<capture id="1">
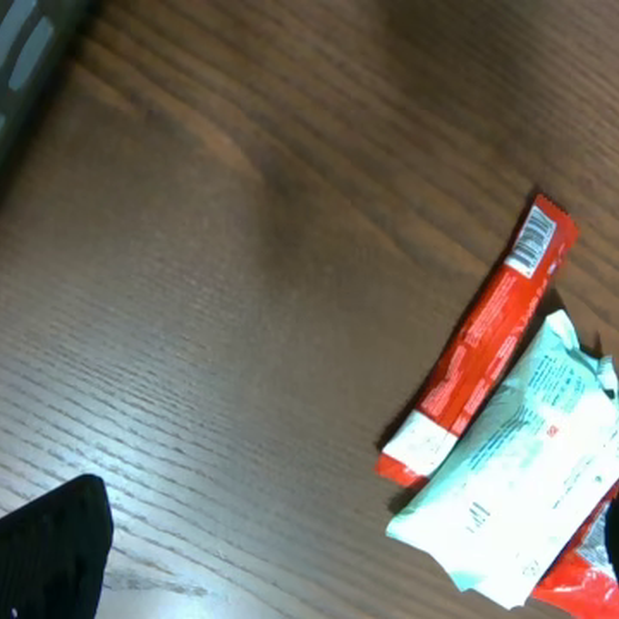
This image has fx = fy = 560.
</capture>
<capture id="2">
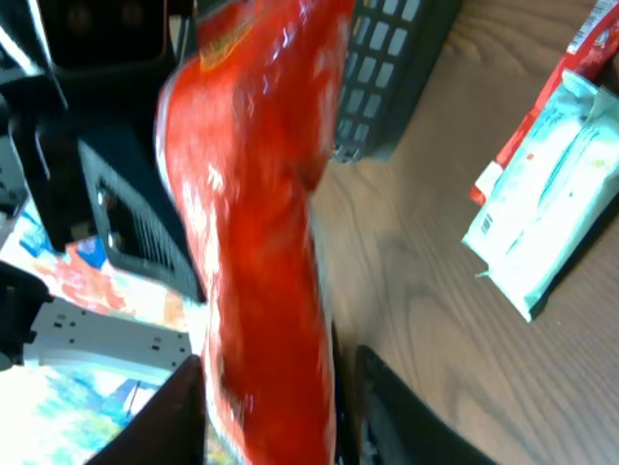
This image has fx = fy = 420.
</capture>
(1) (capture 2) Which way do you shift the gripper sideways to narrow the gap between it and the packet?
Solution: right
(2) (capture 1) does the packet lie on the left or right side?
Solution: right
